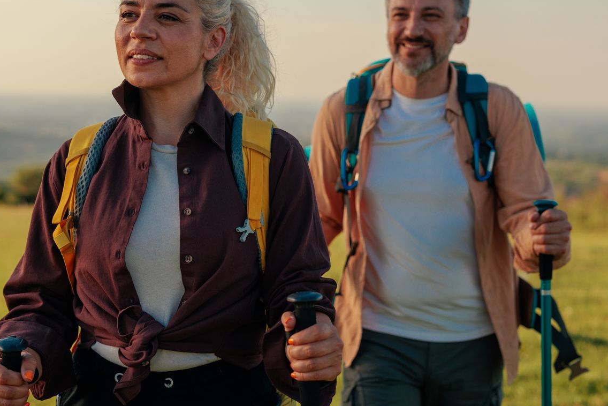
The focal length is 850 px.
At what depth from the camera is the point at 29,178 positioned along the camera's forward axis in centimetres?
4127

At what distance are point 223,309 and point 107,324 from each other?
0.40m

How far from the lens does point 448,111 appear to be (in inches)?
179

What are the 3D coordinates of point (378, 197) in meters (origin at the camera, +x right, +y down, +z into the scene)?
(0.40, -0.03, 4.54)

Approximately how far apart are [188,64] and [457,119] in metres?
2.02

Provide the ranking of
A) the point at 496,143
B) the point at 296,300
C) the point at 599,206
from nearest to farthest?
the point at 296,300, the point at 496,143, the point at 599,206

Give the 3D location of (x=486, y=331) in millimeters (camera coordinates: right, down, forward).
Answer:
(961, 672, 4500)

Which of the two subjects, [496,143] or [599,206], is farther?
[599,206]

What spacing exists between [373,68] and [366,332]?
61.0 inches

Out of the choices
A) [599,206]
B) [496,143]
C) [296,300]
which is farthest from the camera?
[599,206]

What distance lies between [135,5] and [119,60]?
20cm

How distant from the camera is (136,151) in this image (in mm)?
2943

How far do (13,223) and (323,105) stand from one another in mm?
22412

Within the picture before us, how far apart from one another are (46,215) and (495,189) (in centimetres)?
251

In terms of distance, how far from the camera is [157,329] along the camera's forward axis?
108 inches

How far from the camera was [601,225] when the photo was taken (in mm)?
28396

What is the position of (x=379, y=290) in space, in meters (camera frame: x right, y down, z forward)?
(0.40, 0.46, 4.52)

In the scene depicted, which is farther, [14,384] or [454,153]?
[454,153]

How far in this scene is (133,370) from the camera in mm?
2711

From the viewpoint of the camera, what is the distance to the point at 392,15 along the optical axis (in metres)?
4.75

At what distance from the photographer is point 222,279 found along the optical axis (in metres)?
2.76

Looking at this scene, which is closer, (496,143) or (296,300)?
(296,300)

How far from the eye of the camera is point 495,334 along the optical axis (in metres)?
4.53
